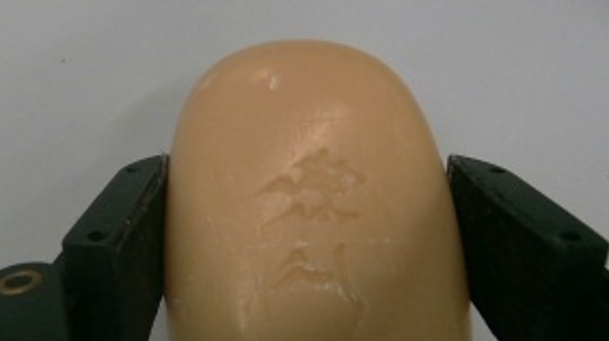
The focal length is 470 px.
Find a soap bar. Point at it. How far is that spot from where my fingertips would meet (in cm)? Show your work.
Where the fingertips would meet: at (299, 193), depth ≈ 11.4 cm
Soap bar: at (314, 277), depth ≈ 7.5 cm
Ahead = object depth − fingertip depth = 7.5 − 11.4 = -3.9 cm
Right of the fingertips ≈ -0.1 cm
Down from the fingertips ≈ 1.1 cm
Straight-line distance = √(ahead² + right² + down²) = √((-3.9)² + (-0.1)² + 1.1²) = 4.1 cm
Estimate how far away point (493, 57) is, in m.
0.15
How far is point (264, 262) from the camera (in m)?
0.08
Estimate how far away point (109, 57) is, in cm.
14.9
